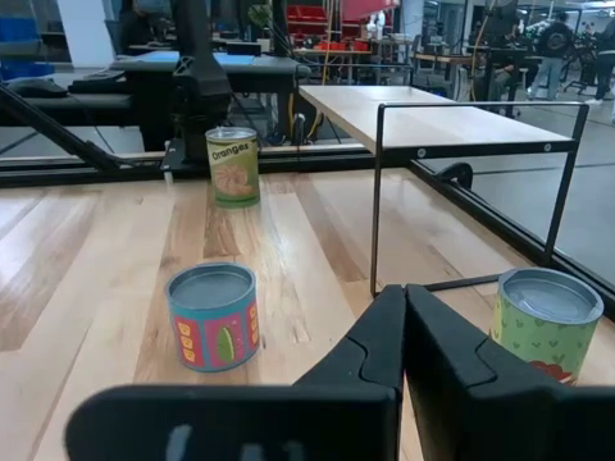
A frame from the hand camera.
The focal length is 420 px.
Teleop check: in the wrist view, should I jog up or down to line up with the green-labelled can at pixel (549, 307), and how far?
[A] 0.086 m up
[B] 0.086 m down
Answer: B
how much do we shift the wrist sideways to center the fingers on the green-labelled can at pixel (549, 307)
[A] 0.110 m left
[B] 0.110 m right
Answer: B
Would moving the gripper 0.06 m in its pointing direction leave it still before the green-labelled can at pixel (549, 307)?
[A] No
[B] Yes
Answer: B
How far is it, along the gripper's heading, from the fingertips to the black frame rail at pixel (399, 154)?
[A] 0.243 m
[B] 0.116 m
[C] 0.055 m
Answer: A
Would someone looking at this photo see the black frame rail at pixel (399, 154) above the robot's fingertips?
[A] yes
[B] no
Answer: A
